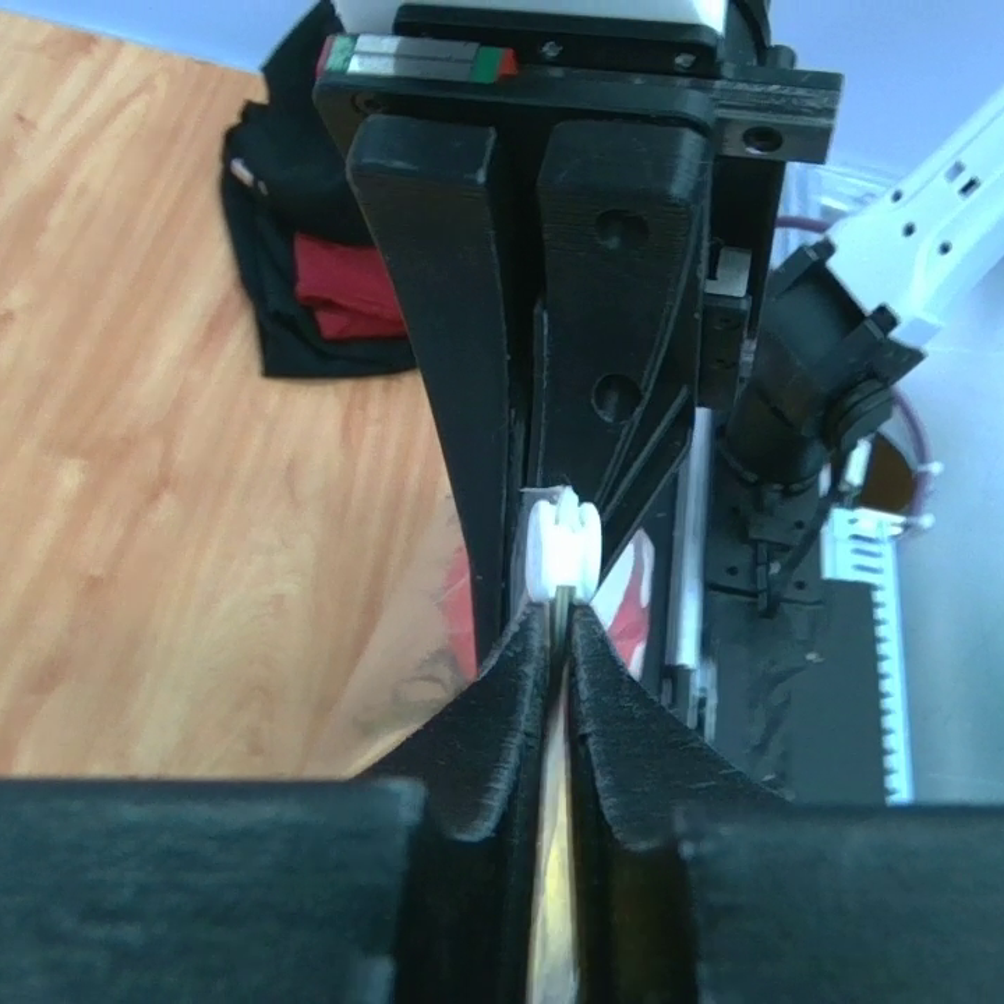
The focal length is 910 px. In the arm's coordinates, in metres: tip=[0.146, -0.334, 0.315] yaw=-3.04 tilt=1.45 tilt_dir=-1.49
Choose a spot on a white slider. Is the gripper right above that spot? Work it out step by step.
White slider: at (561, 548)
Where the gripper would land: (451, 913)
Gap right in the image ~ -0.001 m
Gap up in the image ~ 0.012 m
Image right, in the arm's axes = (cos(yaw), sin(yaw)) = (cos(-3.04), sin(-3.04)) = (-0.995, -0.101)
Image up, in the arm's axes = (-sin(yaw), cos(yaw)) = (0.101, -0.995)
Move = gap right * image right + gap up * image up = -0.001 * (-0.995, -0.101) + 0.012 * (0.101, -0.995) = (0.002, -0.012) m
Goal = tip + move = (0.146, -0.334) + (0.002, -0.012) = (0.148, -0.346) m
Distance to move = sqrt(0.002**2 + (-0.012)**2) = 0.012 m
Lined up (within 0.02 m)? 0.012 < 0.02, so yes
